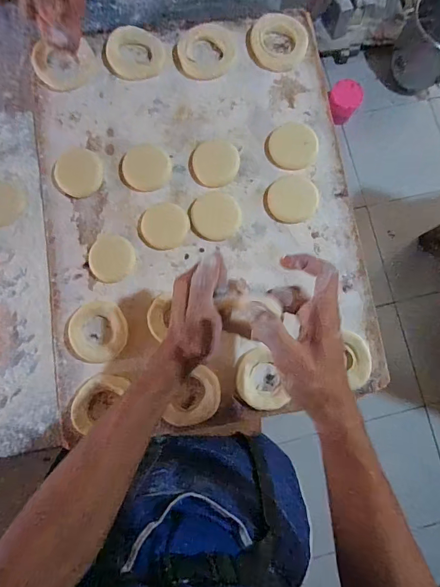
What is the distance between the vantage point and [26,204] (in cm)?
50.3

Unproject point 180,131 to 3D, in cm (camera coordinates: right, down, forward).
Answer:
(-5.5, -22.9, 52.1)

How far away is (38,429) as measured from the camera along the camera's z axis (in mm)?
457

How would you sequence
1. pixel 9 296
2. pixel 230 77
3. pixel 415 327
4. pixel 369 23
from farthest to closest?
pixel 369 23 → pixel 415 327 → pixel 230 77 → pixel 9 296

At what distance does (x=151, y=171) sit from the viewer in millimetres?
508

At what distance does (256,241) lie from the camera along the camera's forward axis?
49.6cm

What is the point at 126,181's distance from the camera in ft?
1.653

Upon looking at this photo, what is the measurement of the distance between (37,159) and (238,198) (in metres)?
0.285

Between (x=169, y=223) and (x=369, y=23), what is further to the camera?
(x=369, y=23)

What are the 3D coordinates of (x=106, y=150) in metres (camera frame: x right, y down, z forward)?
(-0.159, -0.200, 0.516)

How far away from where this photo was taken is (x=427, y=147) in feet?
5.155

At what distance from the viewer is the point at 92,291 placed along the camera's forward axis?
48.1 cm

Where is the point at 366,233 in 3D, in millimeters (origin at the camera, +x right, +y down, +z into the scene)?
(576, -237, 1442)

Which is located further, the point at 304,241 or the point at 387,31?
the point at 387,31

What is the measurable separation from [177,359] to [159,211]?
225 mm

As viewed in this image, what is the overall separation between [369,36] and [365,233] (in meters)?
0.869

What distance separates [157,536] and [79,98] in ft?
1.844

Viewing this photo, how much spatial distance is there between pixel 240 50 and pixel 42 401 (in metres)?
0.558

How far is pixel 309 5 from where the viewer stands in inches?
58.41

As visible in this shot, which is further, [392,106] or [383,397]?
[392,106]

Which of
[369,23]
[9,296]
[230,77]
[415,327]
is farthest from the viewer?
[369,23]

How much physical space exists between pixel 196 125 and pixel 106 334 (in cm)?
31.5

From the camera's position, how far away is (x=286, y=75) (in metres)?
0.539
